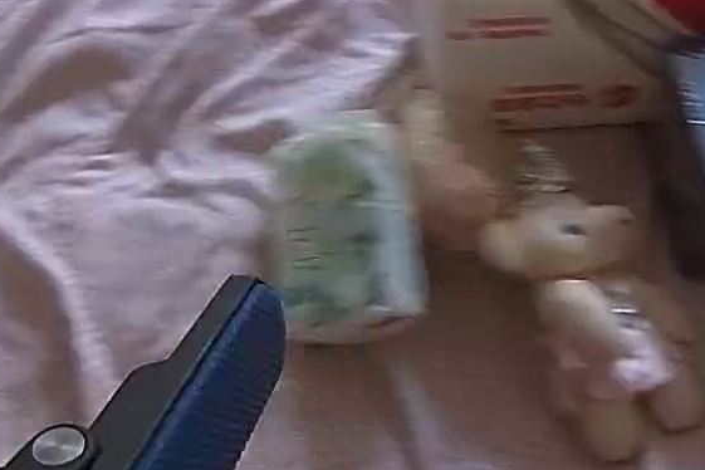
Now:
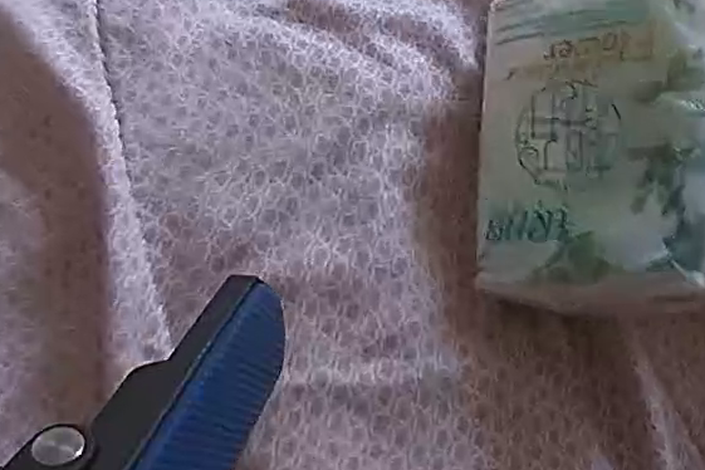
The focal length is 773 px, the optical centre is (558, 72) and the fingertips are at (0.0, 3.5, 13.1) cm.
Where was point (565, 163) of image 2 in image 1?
[311, 254]
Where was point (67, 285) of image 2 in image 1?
[61, 377]
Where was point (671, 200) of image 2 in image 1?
[368, 265]
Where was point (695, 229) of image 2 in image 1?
[378, 281]
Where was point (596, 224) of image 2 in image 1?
[332, 287]
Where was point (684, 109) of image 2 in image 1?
[367, 208]
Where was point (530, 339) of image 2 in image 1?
[327, 363]
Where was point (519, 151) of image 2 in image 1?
[289, 251]
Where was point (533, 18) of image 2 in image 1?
[286, 167]
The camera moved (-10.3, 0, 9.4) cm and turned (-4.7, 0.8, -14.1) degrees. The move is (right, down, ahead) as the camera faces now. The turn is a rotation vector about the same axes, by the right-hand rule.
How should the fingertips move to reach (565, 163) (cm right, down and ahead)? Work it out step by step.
In image 1: (311, 254)
Lens distortion: too large to triangulate
Depth by eye ≈ 16.8 cm
Right of the camera = (x - centre x) * depth / focal length = (565 - 558) * 16.8 / 773 = 0.2 cm
Down from the camera = (y - centre y) * depth / focal length = (163 - 72) * 16.8 / 773 = 2.0 cm
From the fingertips = (right, down, depth) - fingertips = (0.2, 2.0, 16.8) - (0.0, 3.5, 13.1) = (0.2, -1.5, 3.7) cm
Would the fingertips close on that exact spot? no
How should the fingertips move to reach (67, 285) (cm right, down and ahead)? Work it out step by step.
In image 1: (61, 377)
Lens distortion: too large to triangulate
Depth by eye ≈ 14.0 cm
Right of the camera ≈ -10.8 cm
Down from the camera ≈ 4.7 cm
From the fingertips = (right, down, depth) - fingertips = (-10.8, 4.7, 14.0) - (0.0, 3.5, 13.1) = (-10.8, 1.2, 0.9) cm
Would the fingertips close on that exact spot? no
